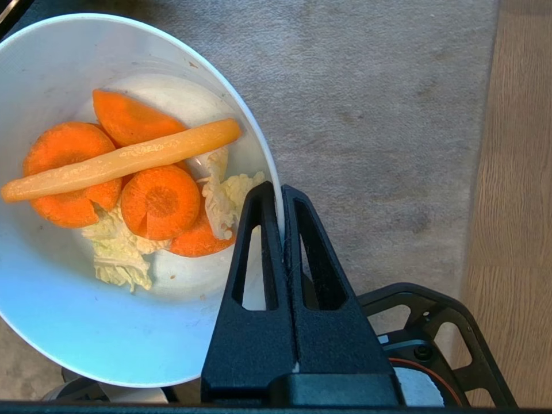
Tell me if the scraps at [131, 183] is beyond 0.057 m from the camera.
yep
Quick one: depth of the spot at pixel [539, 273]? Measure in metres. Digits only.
0.763
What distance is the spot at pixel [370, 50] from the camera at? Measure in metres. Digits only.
0.695
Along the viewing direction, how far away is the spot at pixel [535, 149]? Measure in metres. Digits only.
0.710
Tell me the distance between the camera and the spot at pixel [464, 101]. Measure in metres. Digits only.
0.700
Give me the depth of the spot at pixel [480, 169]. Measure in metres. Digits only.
0.725
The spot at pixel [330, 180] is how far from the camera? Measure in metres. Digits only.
0.750
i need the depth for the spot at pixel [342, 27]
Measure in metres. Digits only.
0.690
